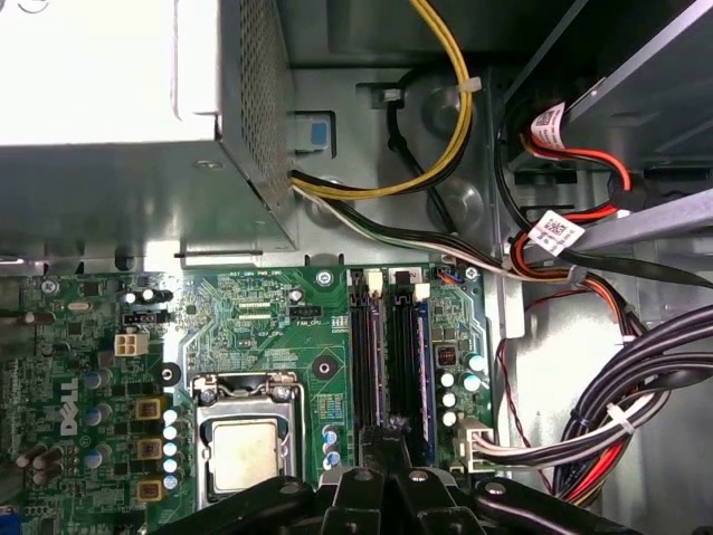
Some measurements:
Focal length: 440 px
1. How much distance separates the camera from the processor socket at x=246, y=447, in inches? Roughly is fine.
8 inches
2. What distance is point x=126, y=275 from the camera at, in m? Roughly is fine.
0.22 meters
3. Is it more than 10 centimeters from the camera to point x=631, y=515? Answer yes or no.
Yes
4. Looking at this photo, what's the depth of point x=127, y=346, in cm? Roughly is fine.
20 centimeters
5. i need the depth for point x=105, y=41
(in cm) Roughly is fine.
8 centimeters
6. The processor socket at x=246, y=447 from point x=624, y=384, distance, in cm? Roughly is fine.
16 centimeters
